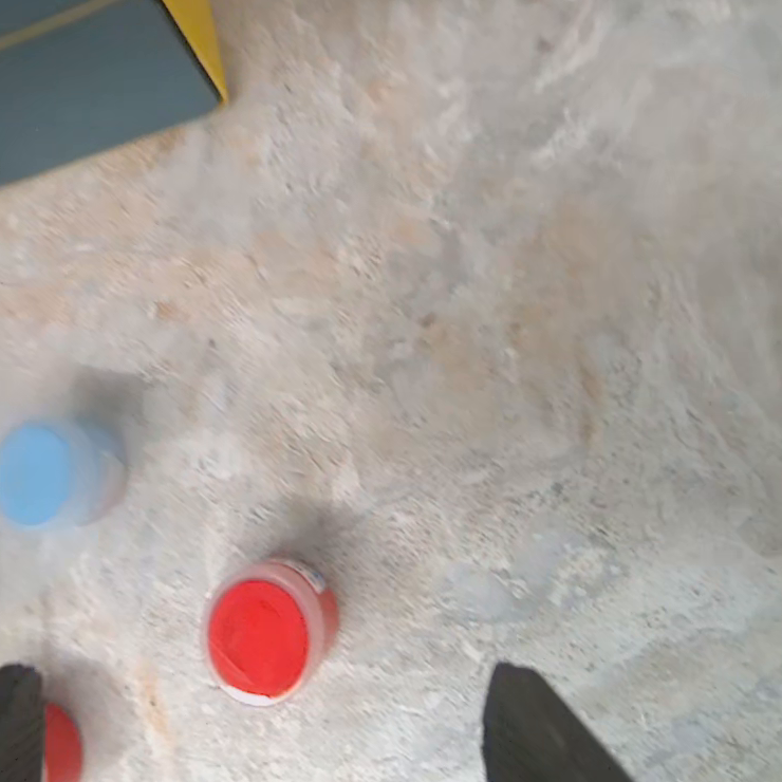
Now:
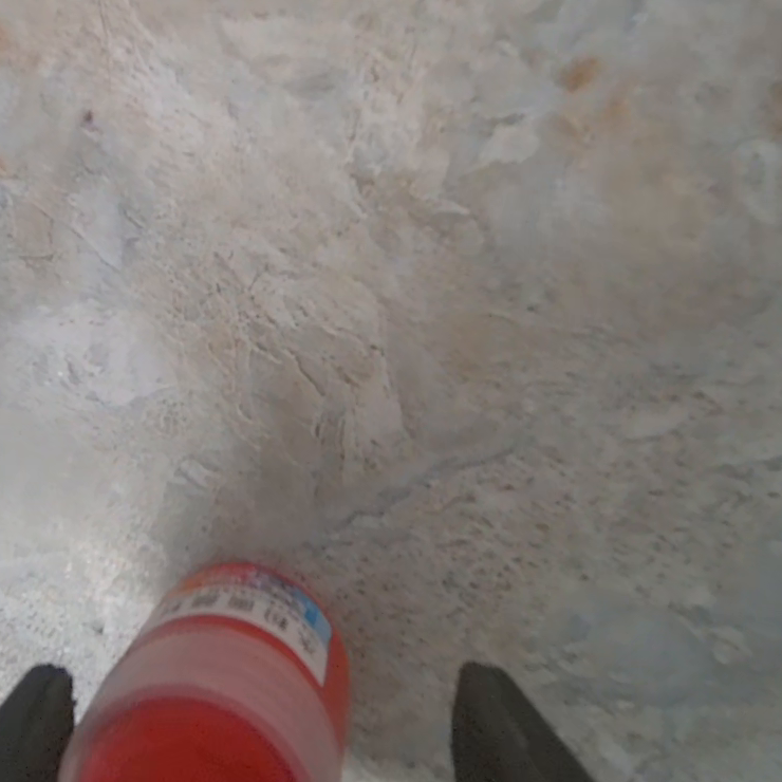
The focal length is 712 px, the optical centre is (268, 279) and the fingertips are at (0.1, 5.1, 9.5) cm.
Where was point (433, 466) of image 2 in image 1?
[374, 503]
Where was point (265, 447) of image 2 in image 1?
[294, 497]
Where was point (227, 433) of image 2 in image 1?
[276, 491]
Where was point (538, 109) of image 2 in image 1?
[412, 335]
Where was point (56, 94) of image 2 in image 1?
[197, 332]
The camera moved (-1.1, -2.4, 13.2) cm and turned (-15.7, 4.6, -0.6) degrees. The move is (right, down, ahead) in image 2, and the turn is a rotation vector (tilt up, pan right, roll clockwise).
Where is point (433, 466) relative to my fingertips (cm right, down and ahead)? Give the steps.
Match in image 1: (374, 503)
Lens distortion: small, but non-square pixels can throw off triangulation
Depth ~ 11.0 cm
Right of the camera ~ 2.6 cm
Down from the camera ~ 2.7 cm
From the fingertips = (right, down, depth) - fingertips = (2.6, 2.7, 11.0) - (0.1, 5.1, 9.5) = (2.5, -2.4, 1.5) cm
Is that point where the fingertips would close? no
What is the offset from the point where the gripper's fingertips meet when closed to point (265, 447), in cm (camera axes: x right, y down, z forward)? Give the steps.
Match in image 1: (294, 497)
Lens distortion: small, but non-square pixels can throw off triangulation
Depth ~ 11.4 cm
Right of the camera ~ 0.0 cm
Down from the camera ~ 2.5 cm
From the fingertips = (right, down, depth) - fingertips = (0.0, 2.5, 11.4) - (0.1, 5.1, 9.5) = (-0.1, -2.6, 1.9) cm
Is that point where the fingertips would close? no
